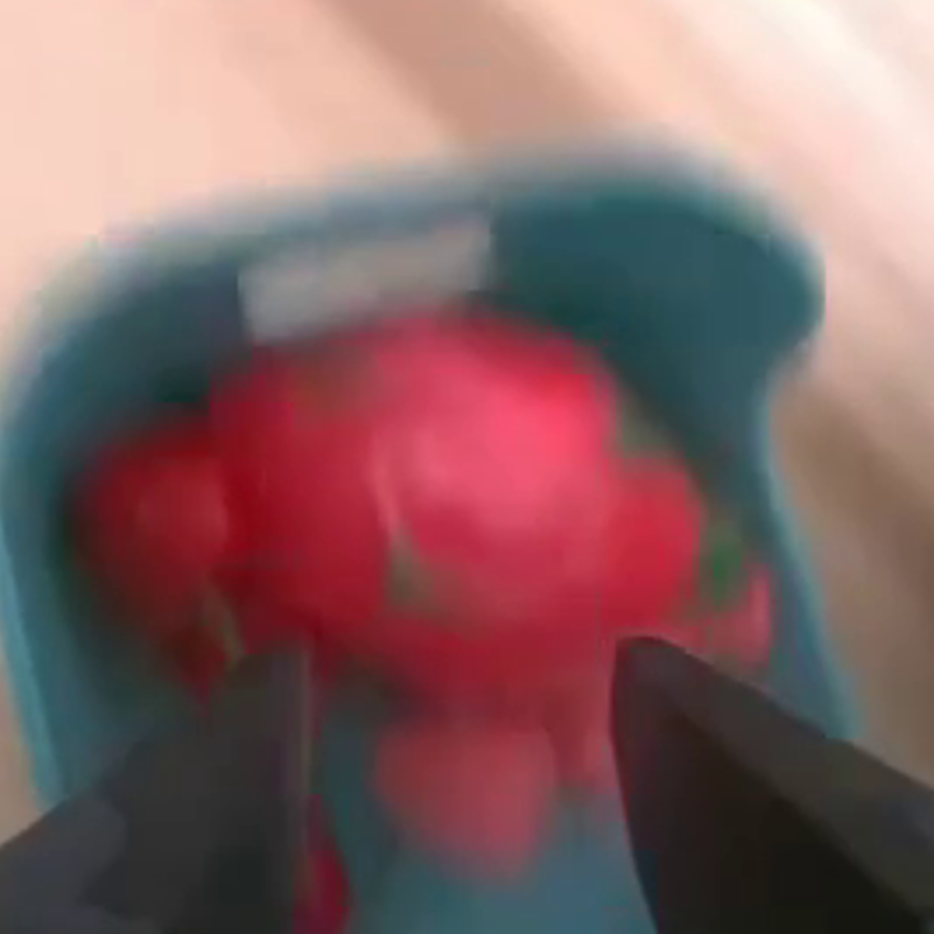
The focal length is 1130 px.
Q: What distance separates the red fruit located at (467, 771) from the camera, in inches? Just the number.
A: 6.1
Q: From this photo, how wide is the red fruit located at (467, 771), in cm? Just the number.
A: 2.5
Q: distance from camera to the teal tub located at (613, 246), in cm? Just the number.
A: 14.4
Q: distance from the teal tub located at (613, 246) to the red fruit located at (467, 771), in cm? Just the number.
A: 7.3
